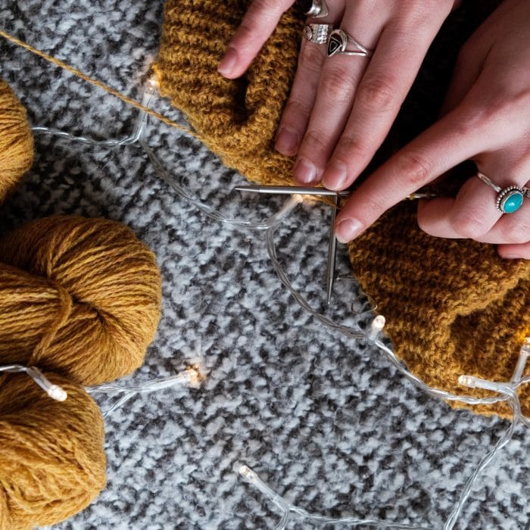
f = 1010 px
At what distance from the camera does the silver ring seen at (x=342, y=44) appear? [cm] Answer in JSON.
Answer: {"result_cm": 44.5}
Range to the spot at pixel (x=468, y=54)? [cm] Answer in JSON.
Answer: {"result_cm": 45.9}
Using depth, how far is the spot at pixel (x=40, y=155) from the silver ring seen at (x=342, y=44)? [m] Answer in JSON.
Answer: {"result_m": 0.159}
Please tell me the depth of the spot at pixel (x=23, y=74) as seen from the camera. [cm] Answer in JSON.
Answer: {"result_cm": 49.4}
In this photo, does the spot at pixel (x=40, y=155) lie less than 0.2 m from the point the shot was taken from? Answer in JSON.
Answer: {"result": false}
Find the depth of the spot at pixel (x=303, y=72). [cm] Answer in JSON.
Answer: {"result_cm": 45.7}
